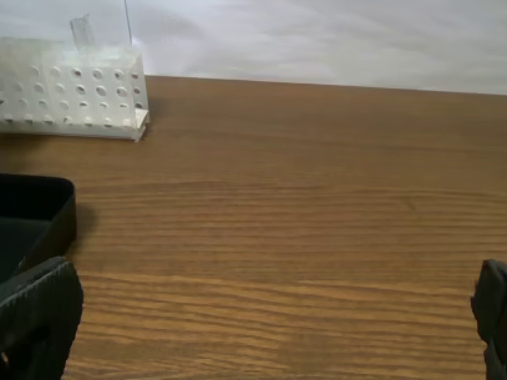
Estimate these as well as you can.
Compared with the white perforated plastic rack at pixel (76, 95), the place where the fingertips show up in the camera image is lower.
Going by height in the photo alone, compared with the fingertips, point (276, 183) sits higher.
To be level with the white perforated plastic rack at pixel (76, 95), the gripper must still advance 34 cm.
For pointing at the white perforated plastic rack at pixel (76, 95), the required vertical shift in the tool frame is down.
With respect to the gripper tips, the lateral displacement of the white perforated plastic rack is 22 cm to the left.
